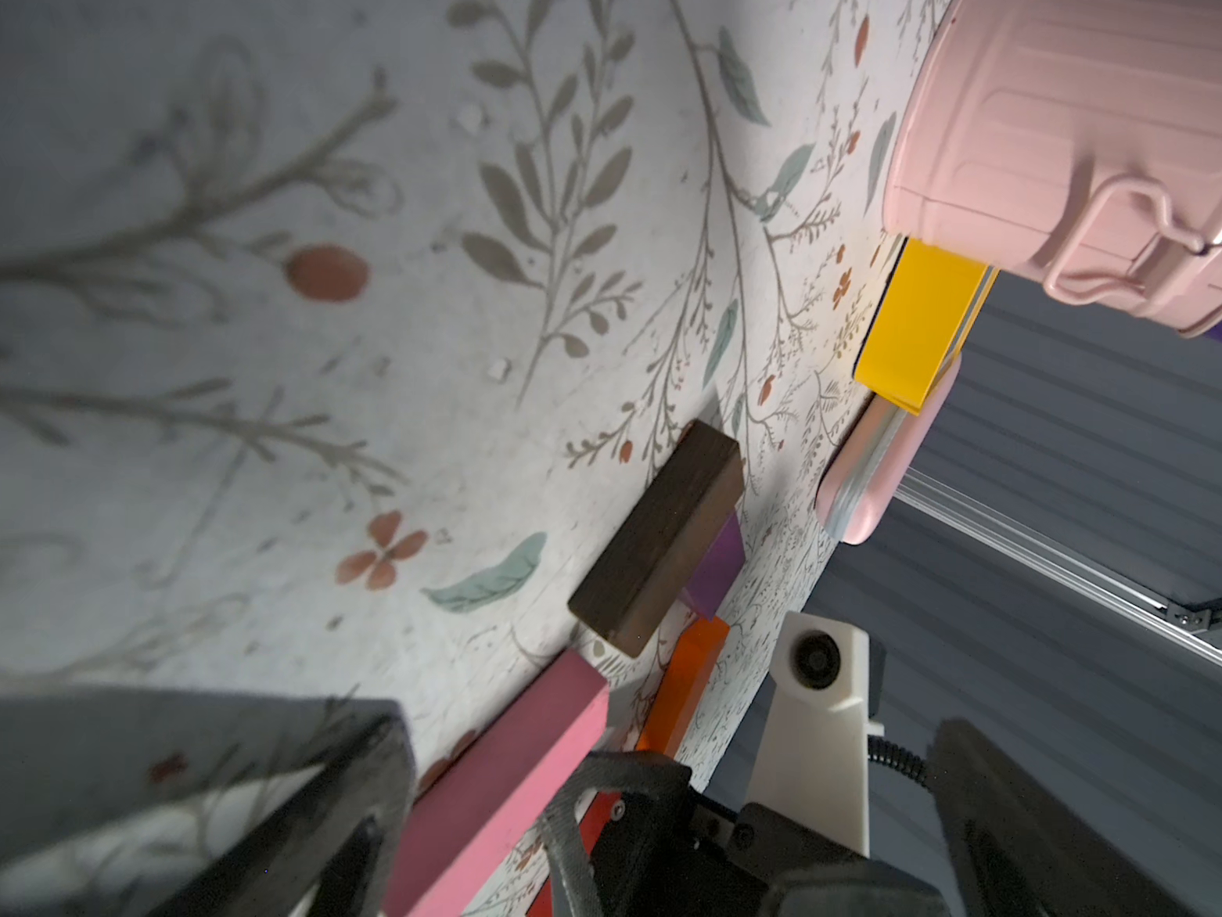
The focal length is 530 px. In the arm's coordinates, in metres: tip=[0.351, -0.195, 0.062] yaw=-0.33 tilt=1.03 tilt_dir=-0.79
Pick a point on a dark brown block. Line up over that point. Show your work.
Dark brown block: pixel (647, 562)
Going straight down, the gripper lands at: (506, 614)
Gap right in the picture ≈ 0.031 m
Gap up in the picture ≈ -0.014 m (measured in the arm's xy plane; from this camera angle, the point appears above the landing spot)
Picture right, in the arm's axes = (cos(yaw), sin(yaw)) = (cos(-0.33), sin(-0.33)) = (0.946, -0.324)
Picture up, in the arm's axes = (-sin(yaw), cos(yaw)) = (0.324, 0.946)
Move = gap right × picture right + gap up × picture up = 0.031 × (0.946, -0.324) + (-0.014) × (0.324, 0.946) = (0.025, -0.023) m
New position = tip + move = (0.351, -0.195) + (0.025, -0.023) = (0.376, -0.218) m
Distance to move = √(0.025² + (-0.023)²) = 0.034 m
Lined up before moving (within 0.02 m)? 0.034 ≥ 0.02, so no
